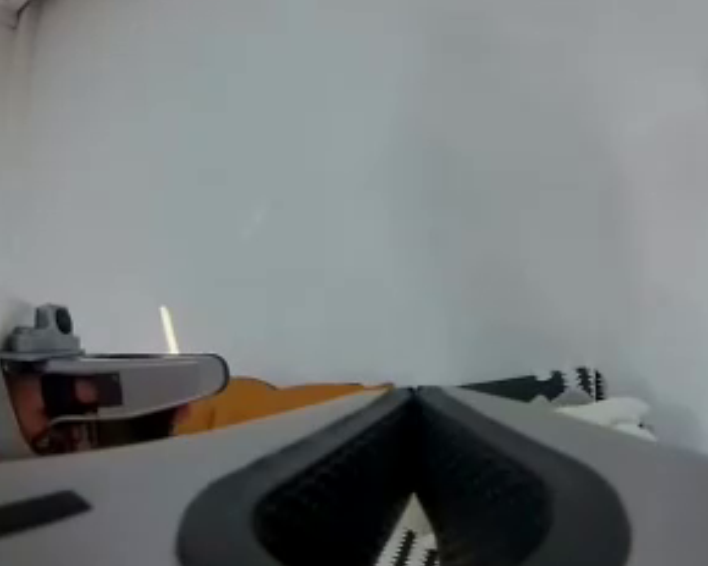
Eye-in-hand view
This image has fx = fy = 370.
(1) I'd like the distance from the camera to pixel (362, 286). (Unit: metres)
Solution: 1.015 m from the camera.
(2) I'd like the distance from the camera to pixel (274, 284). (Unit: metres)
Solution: 1.114 m from the camera.
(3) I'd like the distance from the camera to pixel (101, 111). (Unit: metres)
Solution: 1.313 m from the camera.
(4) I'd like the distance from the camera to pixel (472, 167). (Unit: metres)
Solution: 0.853 m from the camera.
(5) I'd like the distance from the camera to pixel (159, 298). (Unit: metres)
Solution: 1.303 m from the camera.
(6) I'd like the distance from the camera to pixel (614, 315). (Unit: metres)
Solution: 0.791 m from the camera.
